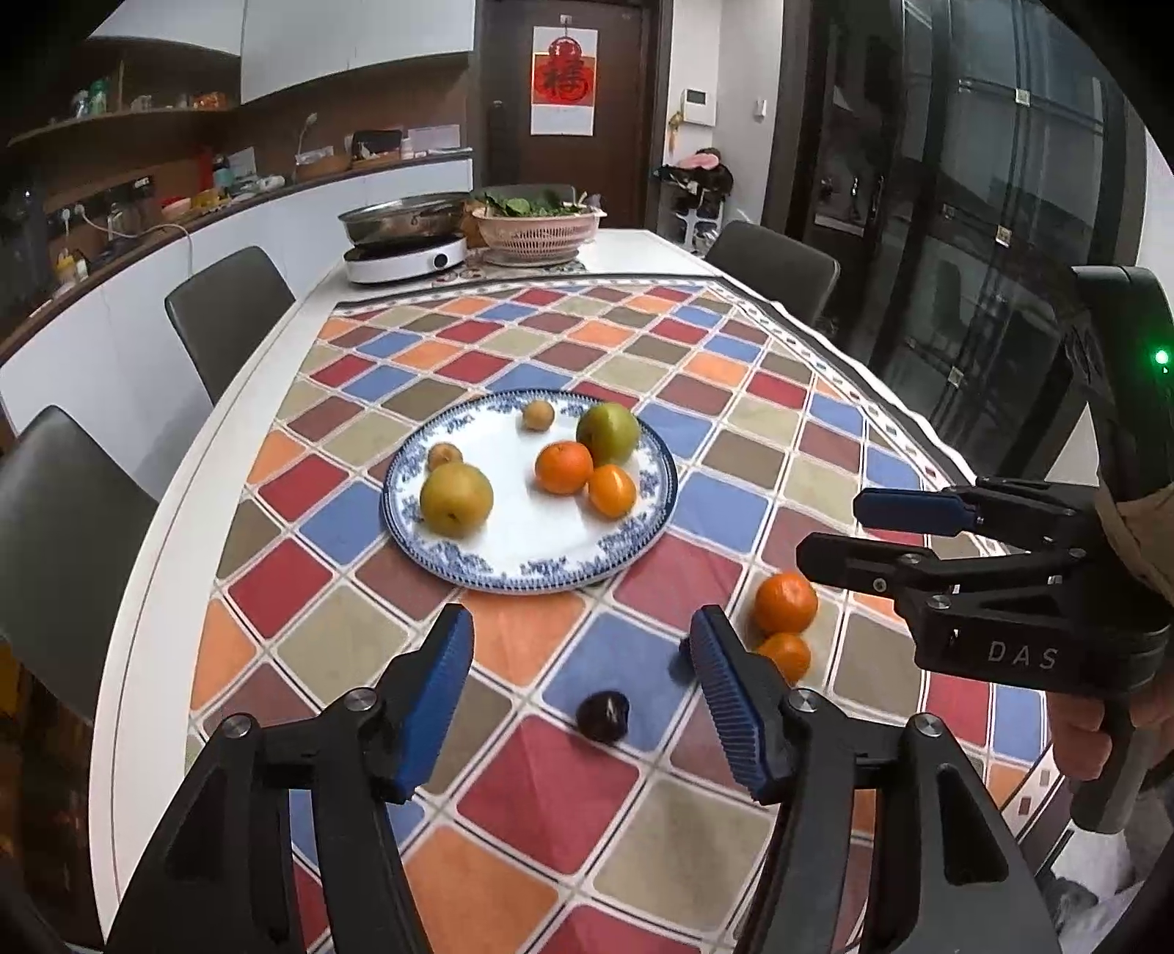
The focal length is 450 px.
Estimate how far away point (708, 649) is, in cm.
10.2
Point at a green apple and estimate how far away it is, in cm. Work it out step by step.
Position in the image: (609, 428)
Opposite edges: (590, 408), (627, 458)
Apparent size = √((627 − 590)² + (458 − 408)²) = 62 px
Actual size ≈ 4.7 cm
Distance from the camera = focal length × actual size / apparent size = 450 × 4.7 / 62 = 34.1 cm
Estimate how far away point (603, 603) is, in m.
0.270
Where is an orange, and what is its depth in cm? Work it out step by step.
Position in the image: (564, 465)
Opposite edges: (534, 468), (591, 468)
Apparent size = 591 − 534 = 57 px
Actual size ≈ 4.1 cm
Distance from the camera = focal length × actual size / apparent size = 450 × 4.1 / 57 = 32.4 cm
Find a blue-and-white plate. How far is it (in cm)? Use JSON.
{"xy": [540, 541], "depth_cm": 29.8}
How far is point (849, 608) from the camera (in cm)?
26.6
